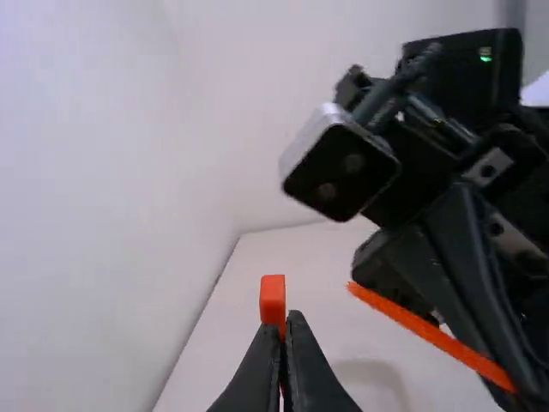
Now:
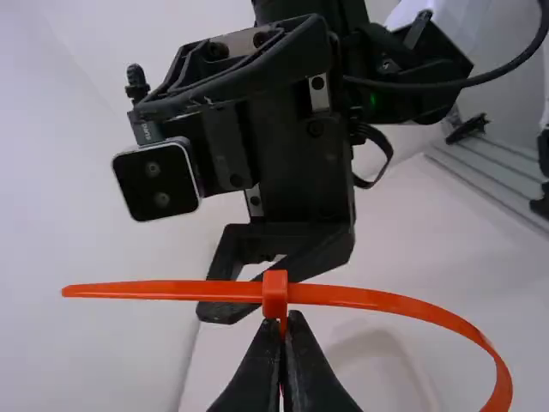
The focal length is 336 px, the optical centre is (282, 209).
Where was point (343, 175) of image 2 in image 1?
moved
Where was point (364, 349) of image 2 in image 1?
[365, 376]
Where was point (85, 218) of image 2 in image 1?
[141, 170]
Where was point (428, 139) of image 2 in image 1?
hidden
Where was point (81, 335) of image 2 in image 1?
[112, 277]
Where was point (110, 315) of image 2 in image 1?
[139, 266]
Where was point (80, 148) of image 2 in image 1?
[153, 103]
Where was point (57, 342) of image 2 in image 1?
[93, 278]
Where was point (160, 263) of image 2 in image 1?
[191, 231]
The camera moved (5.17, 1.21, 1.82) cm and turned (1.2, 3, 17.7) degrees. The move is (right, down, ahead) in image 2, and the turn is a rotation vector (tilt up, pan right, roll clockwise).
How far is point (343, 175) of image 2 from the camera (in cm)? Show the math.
Same point in image 1: it moved, so can't triangulate
Depth ≈ 15.5 cm
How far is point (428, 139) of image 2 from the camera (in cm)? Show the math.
Same point in image 1: hidden, so can't triangulate
Depth ≈ 94.1 cm
